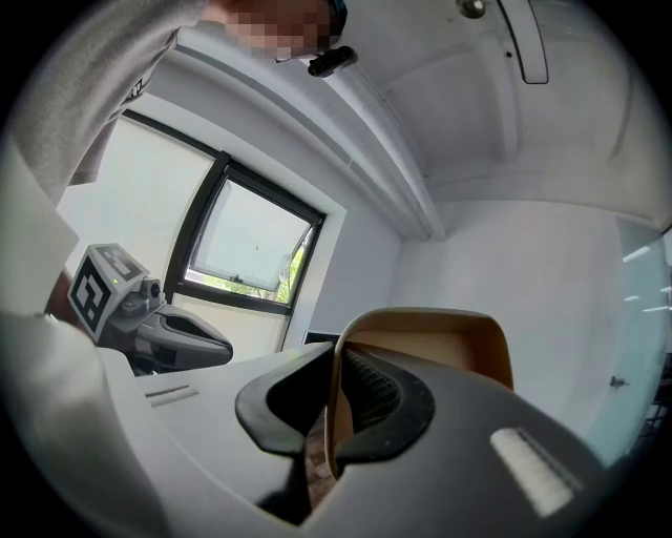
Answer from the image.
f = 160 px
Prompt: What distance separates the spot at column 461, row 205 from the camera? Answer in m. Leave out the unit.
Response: 1.4

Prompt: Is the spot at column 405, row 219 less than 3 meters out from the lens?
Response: yes

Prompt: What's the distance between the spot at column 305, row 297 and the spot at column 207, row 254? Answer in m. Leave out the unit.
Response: 0.9

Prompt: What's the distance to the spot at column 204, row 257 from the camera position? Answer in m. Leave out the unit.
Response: 1.0

